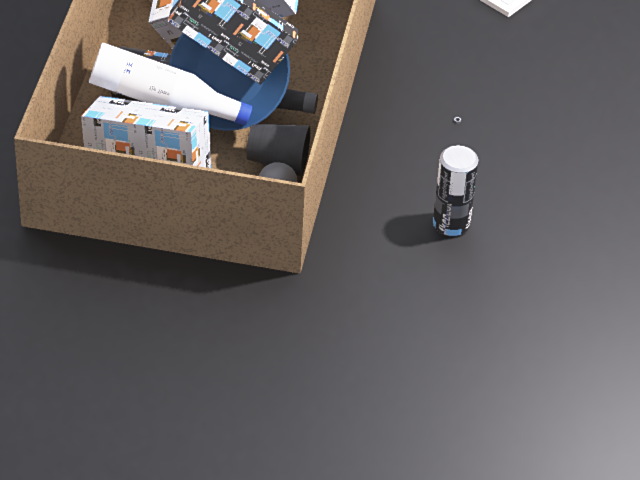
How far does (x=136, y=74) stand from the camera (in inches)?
121.39

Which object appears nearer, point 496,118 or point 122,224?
point 122,224

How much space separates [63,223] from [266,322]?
327mm

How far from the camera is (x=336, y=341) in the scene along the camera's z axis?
2948 millimetres

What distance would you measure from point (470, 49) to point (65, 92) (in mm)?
637

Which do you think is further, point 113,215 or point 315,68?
point 315,68

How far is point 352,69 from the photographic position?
327.0 centimetres

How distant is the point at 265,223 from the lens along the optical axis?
9.757 ft

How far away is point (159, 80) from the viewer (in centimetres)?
308.9

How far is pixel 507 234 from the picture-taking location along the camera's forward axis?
3.101m

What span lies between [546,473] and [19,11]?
115.8 centimetres

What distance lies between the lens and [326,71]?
331.9 centimetres

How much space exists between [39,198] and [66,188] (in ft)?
0.161

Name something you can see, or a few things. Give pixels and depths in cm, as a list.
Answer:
- bottle (161, 84): 308.9 cm
- box (237, 33): 309.9 cm

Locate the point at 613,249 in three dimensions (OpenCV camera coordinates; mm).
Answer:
(415, 13, 3089)

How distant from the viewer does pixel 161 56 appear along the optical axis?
321.4 cm

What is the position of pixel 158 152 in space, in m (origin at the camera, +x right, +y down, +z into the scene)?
(-0.225, -0.122, 3.046)

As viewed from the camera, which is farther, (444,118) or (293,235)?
(444,118)
